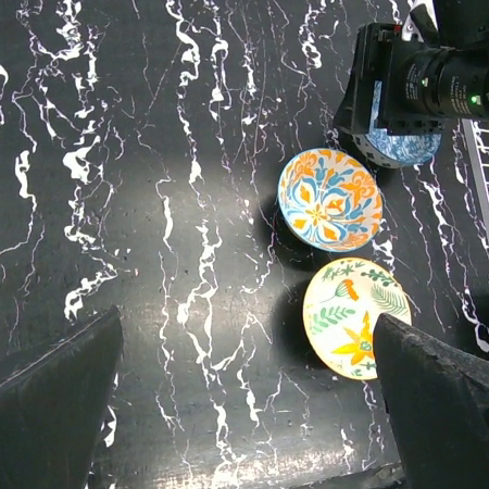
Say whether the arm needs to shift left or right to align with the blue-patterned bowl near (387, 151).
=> Right.
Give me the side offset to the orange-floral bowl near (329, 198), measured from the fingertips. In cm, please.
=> Right by 9.3 cm.
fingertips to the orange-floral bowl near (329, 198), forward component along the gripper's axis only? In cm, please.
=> Around 30.5 cm.
